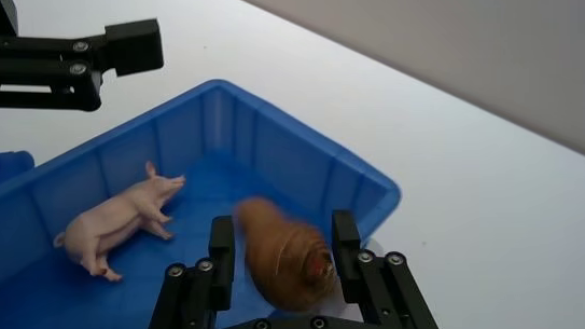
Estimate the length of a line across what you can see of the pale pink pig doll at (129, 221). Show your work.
Physical span ≈ 9.3 cm
Edge pixels: (79, 263), (183, 176)
Span in the image = √((183 − 79)² + (263 − 176)²) = 136 px
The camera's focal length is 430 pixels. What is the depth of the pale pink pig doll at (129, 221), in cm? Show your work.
Depth = focal length × physical span ÷ span in the image = 430 × 9.3 ÷ 136 = 29.4 cm
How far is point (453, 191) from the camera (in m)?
0.376
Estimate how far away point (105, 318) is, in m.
0.261
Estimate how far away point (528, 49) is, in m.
0.426
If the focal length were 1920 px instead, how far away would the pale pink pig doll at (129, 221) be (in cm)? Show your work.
Depth = focal length × physical span ÷ span in the image = 1920 × 9.3 ÷ 136 = 131.3 cm
